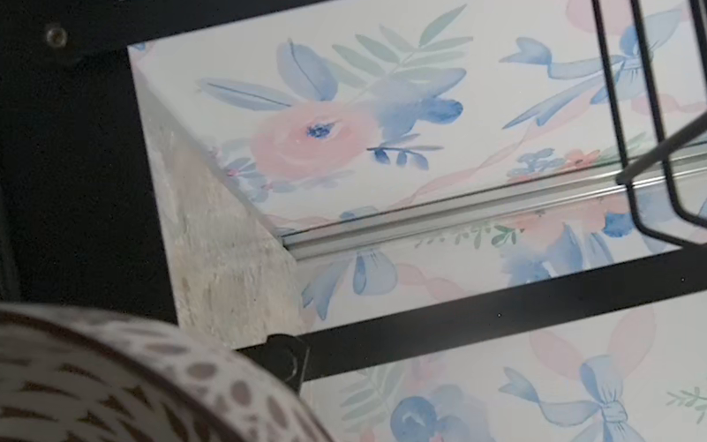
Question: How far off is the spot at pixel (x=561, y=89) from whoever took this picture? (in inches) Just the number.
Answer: 21.6

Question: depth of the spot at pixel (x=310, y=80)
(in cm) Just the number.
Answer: 45.6

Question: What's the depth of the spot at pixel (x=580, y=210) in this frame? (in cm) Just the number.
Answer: 75.1

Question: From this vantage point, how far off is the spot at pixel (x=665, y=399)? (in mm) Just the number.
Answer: 673

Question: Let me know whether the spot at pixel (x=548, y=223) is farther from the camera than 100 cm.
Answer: Nope

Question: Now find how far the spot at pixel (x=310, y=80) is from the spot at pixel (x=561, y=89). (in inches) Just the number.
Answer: 9.6

